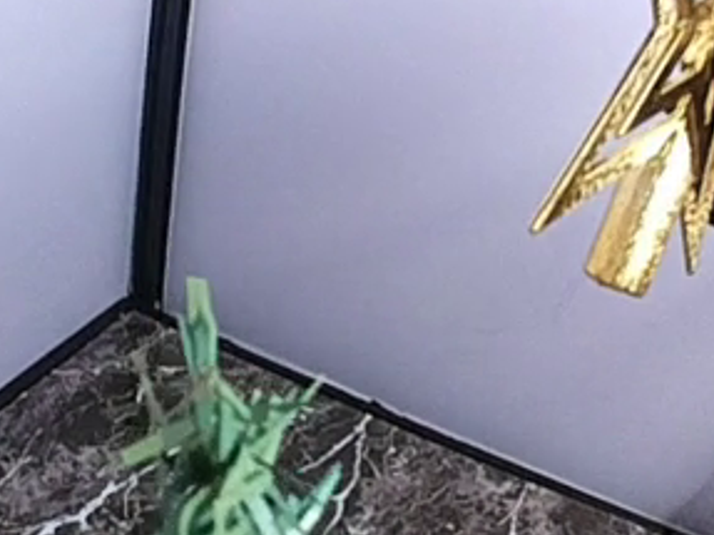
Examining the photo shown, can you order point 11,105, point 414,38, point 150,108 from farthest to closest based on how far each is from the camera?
point 150,108 → point 414,38 → point 11,105

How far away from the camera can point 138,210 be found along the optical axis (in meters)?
0.945

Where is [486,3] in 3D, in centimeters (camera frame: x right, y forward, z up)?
(11.5, 72.2, 23.1)

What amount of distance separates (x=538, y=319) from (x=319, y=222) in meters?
0.247

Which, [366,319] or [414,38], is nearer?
[414,38]

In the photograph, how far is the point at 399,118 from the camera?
80.5 cm

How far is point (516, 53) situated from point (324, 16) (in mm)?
188

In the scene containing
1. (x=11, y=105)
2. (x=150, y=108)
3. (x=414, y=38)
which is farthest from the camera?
(x=150, y=108)

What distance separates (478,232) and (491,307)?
0.080 m

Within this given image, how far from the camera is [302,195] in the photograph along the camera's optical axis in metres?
0.888

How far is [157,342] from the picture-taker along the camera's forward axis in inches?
35.37

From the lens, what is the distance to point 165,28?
2.763 feet

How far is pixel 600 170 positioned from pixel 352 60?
695mm

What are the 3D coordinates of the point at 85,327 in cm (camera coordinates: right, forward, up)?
(-30.2, 91.8, -6.6)

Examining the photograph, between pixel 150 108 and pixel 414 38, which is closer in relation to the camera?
pixel 414 38

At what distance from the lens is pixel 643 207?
0.133 meters

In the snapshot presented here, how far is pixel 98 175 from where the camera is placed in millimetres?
849

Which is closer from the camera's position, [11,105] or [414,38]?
[11,105]

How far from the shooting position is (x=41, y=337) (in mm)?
844

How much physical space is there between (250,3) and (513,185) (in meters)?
0.313

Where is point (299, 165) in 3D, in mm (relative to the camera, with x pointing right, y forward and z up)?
(-58, 871, 105)

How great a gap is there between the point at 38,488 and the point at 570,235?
0.531 meters

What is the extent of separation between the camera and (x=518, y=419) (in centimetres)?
88.8
